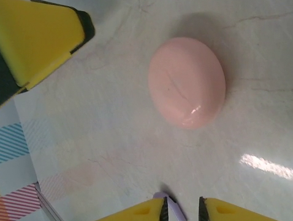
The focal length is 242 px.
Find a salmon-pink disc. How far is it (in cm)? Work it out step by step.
Position in the image: (187, 81)
Edge pixels: (166, 41), (206, 122)
Apparent size = √((206 − 166)² + (122 − 41)²) = 90 px
Actual size ≈ 4.8 cm
Distance from the camera = focal length × actual size / apparent size = 242 × 4.8 / 90 = 12.9 cm
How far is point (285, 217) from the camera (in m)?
0.124
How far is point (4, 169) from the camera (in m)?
0.589
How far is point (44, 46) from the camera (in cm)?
10.6
